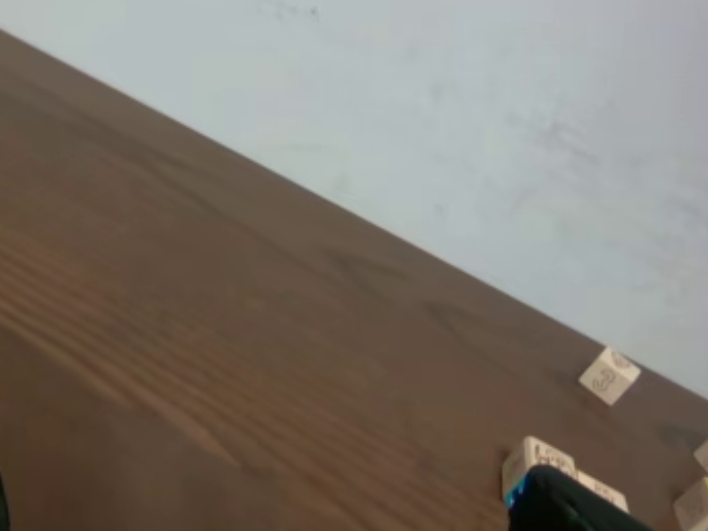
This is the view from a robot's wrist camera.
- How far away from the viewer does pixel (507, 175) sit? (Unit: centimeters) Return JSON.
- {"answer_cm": 60.2}
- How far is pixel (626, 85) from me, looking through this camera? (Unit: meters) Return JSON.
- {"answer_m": 0.559}
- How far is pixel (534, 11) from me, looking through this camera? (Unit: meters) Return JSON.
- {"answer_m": 0.547}
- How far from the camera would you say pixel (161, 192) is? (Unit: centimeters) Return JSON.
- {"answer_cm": 50.2}
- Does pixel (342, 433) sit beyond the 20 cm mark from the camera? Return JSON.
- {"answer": true}
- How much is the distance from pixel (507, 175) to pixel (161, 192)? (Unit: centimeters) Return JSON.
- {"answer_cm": 29.7}
